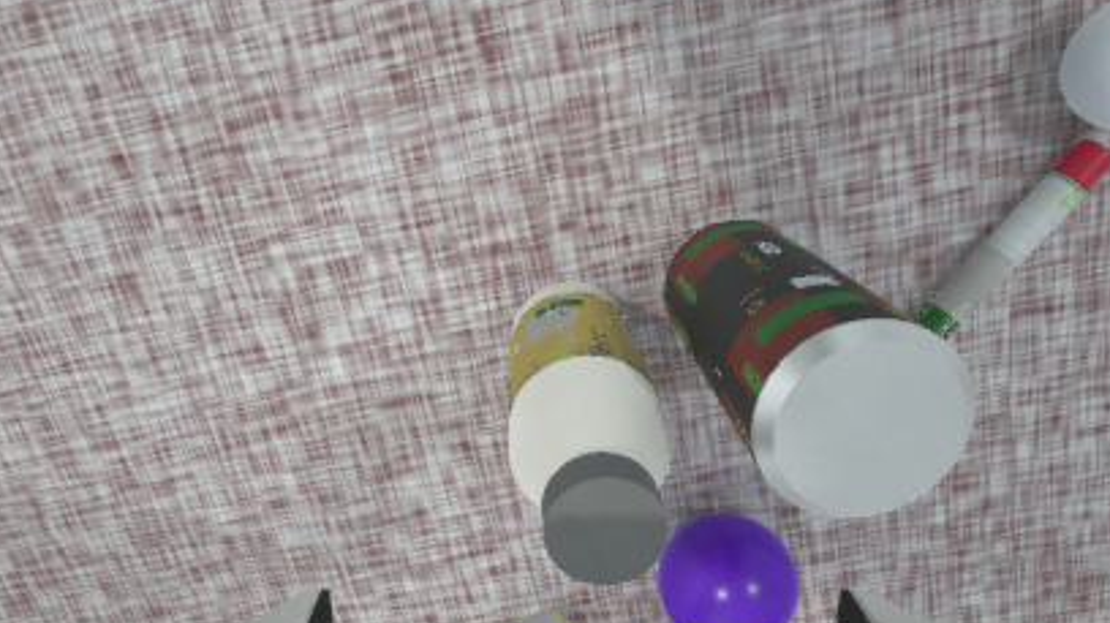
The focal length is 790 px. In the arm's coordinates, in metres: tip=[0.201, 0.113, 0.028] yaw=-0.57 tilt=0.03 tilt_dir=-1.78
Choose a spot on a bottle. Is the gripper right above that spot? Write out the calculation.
Bottle: at (589, 433)
Where the gripper would land: (572, 528)
Gap right in the picture ≈ 0.005 m
Gap up in the picture ≈ 0.014 m
Picture right, in the arm's axes = (cos(yaw), sin(yaw)) = (cos(-0.57), sin(-0.57)) = (0.842, -0.540)
Picture up, in the arm's axes = (-sin(yaw), cos(yaw)) = (0.540, 0.842)
Move = gap right · picture right + gap up · picture up = 0.005 · (0.842, -0.540) + 0.014 · (0.540, 0.842) = (0.012, 0.009) m
Target = tip + move = (0.201, 0.113) + (0.012, 0.009) = (0.213, 0.122) m
Length of the move = √(0.012² + 0.009²) = 0.015 m
Lined up (within 0.02 m)? 0.015 < 0.02, so yes
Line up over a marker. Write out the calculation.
Marker: at (1016, 238)
Where the gripper would land: (572, 528)
Gap right in the picture ≈ 0.170 m
Gap up in the picture ≈ 0.040 m
Picture right, in the arm's axes = (cos(yaw), sin(yaw)) = (cos(-0.57), sin(-0.57)) = (0.842, -0.540)
Picture up, in the arm's axes = (-sin(yaw), cos(yaw)) = (0.540, 0.842)
Move = gap right · picture right + gap up · picture up = 0.170 · (0.842, -0.540) + 0.040 · (0.540, 0.842) = (0.165, -0.058) m
Target = tip + move = (0.201, 0.113) + (0.165, -0.058) = (0.366, 0.055) m
Length of the move = √(0.165² + (-0.058)²) = 0.175 m
Lined up before moving (within 0.02 m)? 0.175 ≥ 0.02, so no
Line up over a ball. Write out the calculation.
Ball: at (727, 583)
Where the gripper would land: (572, 528)
Gap right in the picture ≈ 0.065 m
Gap up in the picture ≈ -0.083 m
Picture right, in the arm's axes = (cos(yaw), sin(yaw)) = (cos(-0.57), sin(-0.57)) = (0.842, -0.540)
Picture up, in the arm's axes = (-sin(yaw), cos(yaw)) = (0.540, 0.842)
Move = gap right · picture right + gap up · picture up = 0.065 · (0.842, -0.540) + (-0.083) · (0.540, 0.842) = (0.010, -0.105) m
Target = tip + move = (0.201, 0.113) + (0.010, -0.105) = (0.211, 0.008) m
Length of the move = √(0.010² + (-0.105)²) = 0.105 m
Lined up before moving (within 0.02 m)? 0.105 ≥ 0.02, so no
